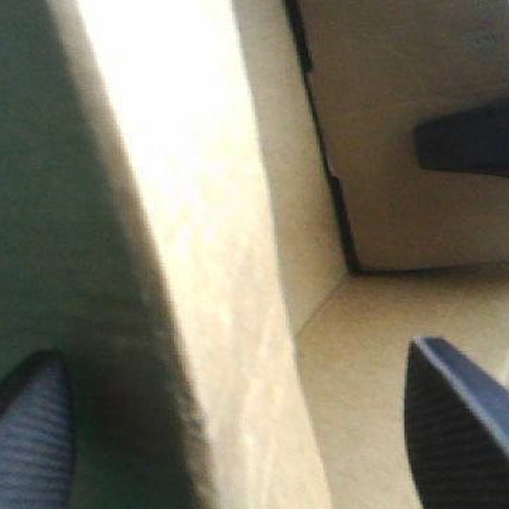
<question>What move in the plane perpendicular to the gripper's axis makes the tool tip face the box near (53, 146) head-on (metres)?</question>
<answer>Needs 0.029 m to the left and 0.043 m up to point at the box near (53, 146).</answer>
